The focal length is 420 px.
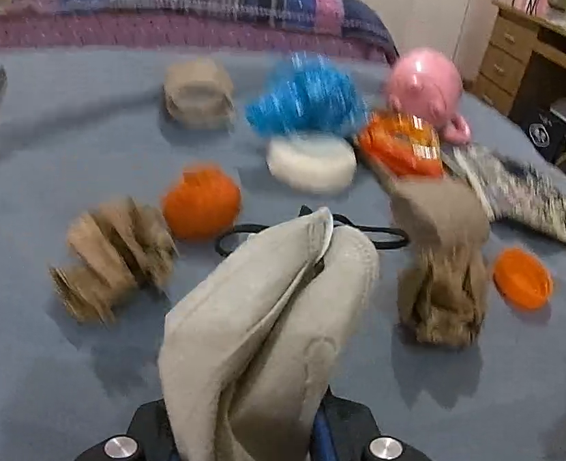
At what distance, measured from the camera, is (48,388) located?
12.9 centimetres

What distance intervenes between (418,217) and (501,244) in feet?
0.267

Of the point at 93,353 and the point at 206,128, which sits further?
the point at 206,128

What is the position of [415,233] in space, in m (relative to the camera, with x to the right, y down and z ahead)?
(0.075, 0.001, 0.229)

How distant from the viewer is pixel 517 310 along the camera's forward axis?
21.0 cm

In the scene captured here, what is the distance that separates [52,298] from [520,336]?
0.758ft

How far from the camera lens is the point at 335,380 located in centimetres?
15.8

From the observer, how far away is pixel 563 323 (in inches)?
8.21

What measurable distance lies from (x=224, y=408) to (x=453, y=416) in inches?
4.54

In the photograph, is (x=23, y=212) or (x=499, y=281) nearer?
(x=23, y=212)

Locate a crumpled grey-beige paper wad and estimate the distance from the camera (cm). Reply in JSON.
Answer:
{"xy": [272, 337], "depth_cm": 8.6}

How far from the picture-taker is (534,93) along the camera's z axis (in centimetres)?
185.9

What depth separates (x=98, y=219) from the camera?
0.160 metres

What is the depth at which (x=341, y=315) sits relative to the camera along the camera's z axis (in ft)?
0.298

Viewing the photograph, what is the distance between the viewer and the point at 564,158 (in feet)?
5.375

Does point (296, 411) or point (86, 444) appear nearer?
point (296, 411)

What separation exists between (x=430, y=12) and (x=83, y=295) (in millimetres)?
2902

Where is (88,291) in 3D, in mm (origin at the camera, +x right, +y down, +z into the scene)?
(-76, 23, 152)
